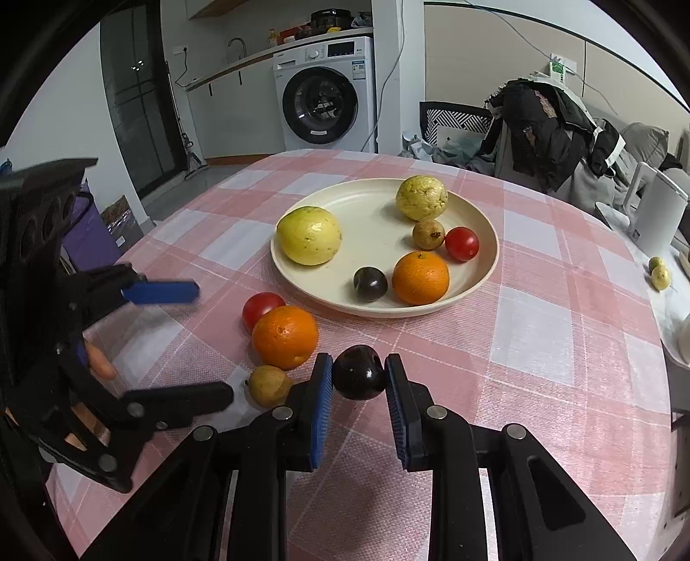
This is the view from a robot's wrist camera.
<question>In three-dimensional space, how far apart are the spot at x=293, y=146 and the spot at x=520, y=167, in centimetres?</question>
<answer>They're about 109.7 centimetres apart.</answer>
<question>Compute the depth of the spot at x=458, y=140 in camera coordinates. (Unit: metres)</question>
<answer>I'd estimate 1.235 metres.</answer>
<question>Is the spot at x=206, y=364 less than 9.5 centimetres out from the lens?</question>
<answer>No</answer>
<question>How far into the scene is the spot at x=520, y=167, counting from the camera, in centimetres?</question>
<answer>The depth is 72.4 centimetres.</answer>
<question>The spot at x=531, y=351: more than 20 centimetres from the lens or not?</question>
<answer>No</answer>
